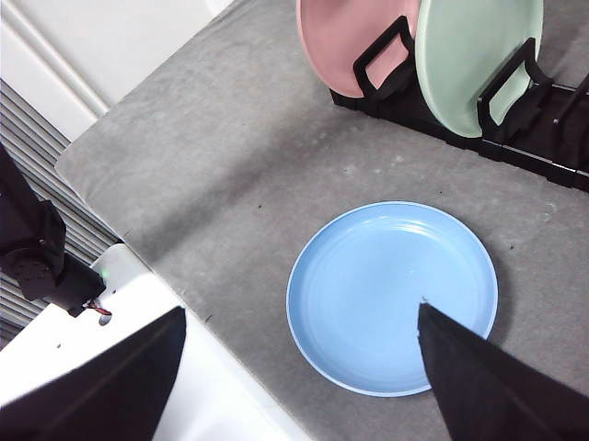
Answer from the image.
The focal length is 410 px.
if the hand moves 60 cm straight ahead, does it still fall short of the blue plate at (391, 297)
a. Yes b. No
Answer: b.
Does the TCP fall short of the green plate at (474, 51) after 20 cm along its heading?
a. No b. Yes
Answer: b.
Could you work out how far sideways the hand needs to shift to line up with the green plate at (474, 51)?
a. left: 18.2 cm b. right: 18.2 cm
Answer: b.
The blue plate at (391, 297), relative to the gripper: left side or right side?
a. left b. right
Answer: b.
Does pointing the jaws straight at the green plate at (474, 51) require an upward or a downward shift in the gripper camera image?
a. up b. down
Answer: a.
